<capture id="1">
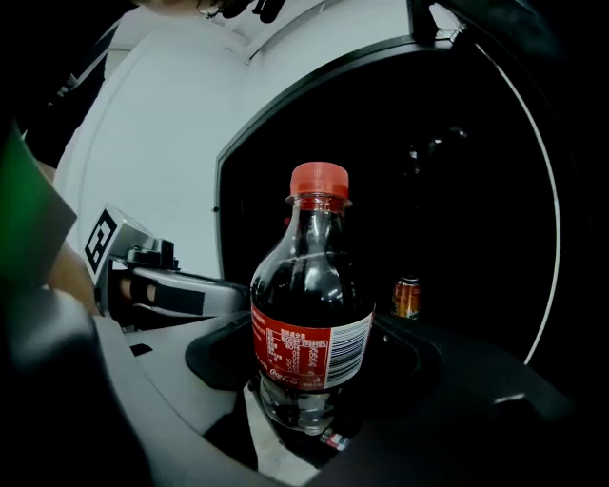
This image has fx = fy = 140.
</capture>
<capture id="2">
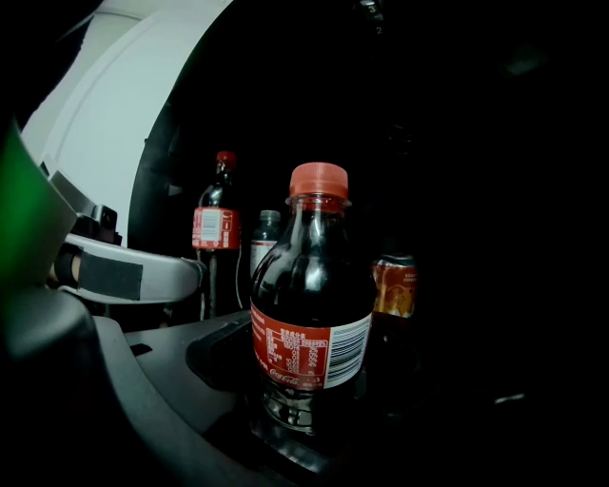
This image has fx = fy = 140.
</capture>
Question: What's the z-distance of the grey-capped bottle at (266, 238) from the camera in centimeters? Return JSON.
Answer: {"answer_cm": 23.0}

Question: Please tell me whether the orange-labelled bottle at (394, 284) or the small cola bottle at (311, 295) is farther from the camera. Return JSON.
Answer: {"answer": "orange-labelled bottle"}

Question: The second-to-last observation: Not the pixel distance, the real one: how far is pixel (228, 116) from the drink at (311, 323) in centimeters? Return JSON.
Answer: {"answer_cm": 123.9}

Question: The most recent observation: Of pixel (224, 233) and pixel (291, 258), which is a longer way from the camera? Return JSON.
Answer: {"answer": "pixel (224, 233)"}

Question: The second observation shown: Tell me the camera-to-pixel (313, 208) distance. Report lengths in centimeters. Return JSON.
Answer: {"answer_cm": 6.5}

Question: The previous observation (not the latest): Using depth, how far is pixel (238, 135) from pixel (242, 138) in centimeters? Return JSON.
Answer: {"answer_cm": 1.7}

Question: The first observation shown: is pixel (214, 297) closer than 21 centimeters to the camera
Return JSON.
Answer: {"answer": true}

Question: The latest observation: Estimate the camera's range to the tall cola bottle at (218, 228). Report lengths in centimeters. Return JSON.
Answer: {"answer_cm": 14.3}

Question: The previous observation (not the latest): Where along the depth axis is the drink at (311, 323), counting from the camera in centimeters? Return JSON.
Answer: {"answer_cm": 4.7}

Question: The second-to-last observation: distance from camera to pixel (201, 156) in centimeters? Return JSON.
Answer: {"answer_cm": 64.3}

